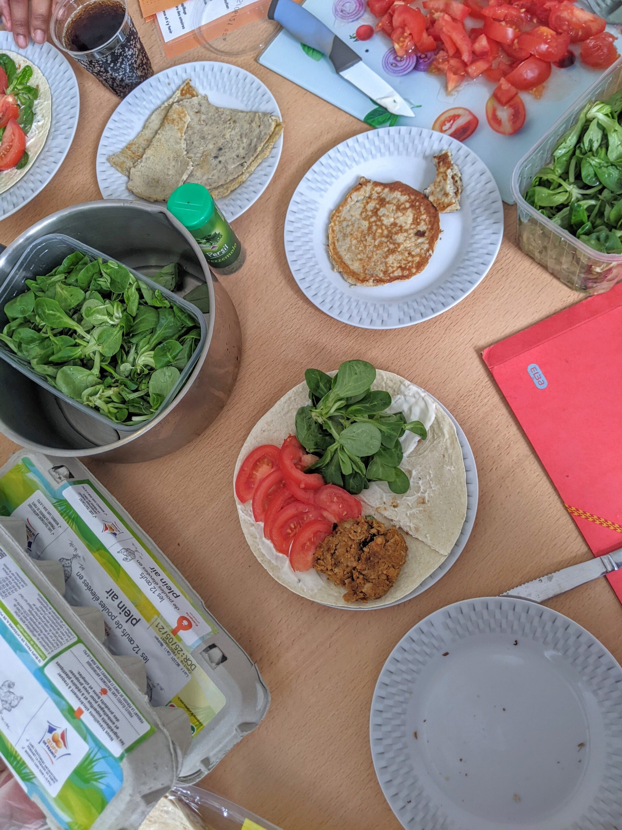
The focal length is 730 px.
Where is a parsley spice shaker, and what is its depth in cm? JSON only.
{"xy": [207, 227], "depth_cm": 71.1}
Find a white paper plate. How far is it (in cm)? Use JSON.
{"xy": [465, 526], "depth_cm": 67.6}
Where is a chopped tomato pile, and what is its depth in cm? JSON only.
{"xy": [292, 500], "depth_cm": 68.7}
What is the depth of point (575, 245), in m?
0.650
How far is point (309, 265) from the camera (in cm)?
77.4
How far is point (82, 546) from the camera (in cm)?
68.0
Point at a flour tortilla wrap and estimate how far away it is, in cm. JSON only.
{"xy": [416, 510], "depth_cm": 68.1}
